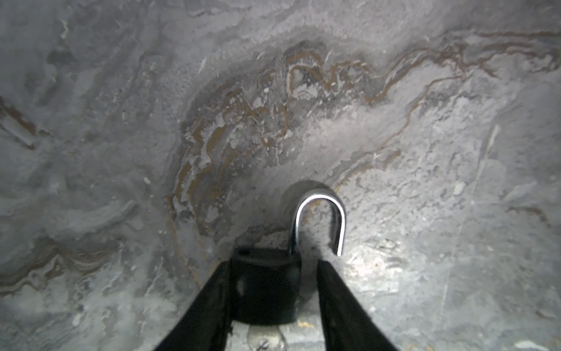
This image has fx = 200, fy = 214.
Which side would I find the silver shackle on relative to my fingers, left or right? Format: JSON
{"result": "right"}
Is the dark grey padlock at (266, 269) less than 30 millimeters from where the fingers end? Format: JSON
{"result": true}
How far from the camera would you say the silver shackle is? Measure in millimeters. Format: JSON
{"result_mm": 95}
